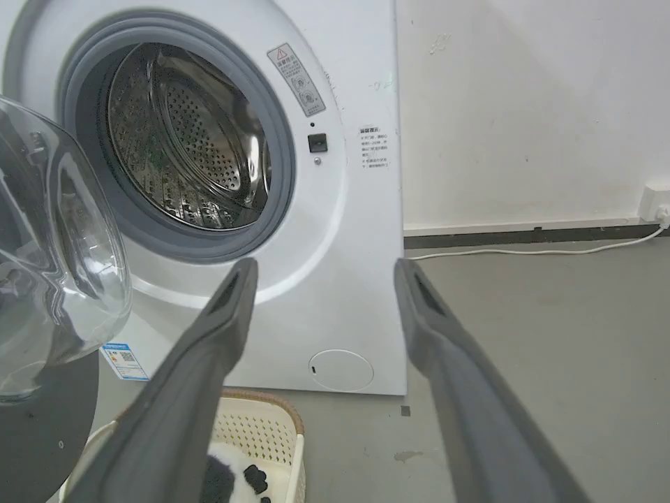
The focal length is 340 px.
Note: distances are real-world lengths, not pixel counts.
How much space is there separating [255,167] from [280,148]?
43.2 cm

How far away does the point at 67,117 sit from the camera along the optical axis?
0.43m

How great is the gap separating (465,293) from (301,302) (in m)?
0.51

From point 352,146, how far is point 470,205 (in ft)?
2.20

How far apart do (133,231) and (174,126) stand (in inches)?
13.67

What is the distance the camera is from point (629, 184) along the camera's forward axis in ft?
2.94

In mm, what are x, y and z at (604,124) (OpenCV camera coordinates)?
(644, -303, 828)

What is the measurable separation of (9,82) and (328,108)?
1.387 ft

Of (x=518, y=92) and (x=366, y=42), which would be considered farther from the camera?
(x=518, y=92)

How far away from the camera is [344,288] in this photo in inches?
19.62

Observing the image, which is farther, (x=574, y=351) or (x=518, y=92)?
(x=518, y=92)

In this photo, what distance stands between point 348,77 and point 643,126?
87.2cm

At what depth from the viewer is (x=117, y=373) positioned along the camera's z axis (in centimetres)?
69.9

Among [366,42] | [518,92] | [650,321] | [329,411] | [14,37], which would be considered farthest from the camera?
[518,92]

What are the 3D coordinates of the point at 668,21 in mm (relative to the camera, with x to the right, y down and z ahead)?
(711, -490, 712)

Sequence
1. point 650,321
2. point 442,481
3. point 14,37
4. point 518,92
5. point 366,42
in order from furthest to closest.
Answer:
point 518,92 → point 650,321 → point 442,481 → point 14,37 → point 366,42

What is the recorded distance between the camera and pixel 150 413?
6.2cm

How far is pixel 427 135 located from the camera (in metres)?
0.88

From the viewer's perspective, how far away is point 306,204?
0.46m

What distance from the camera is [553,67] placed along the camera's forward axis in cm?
77.8

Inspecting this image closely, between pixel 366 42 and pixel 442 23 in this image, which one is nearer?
pixel 366 42

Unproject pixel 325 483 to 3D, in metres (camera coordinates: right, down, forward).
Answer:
(-0.015, 0.361, 0.531)

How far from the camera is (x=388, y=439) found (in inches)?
22.87
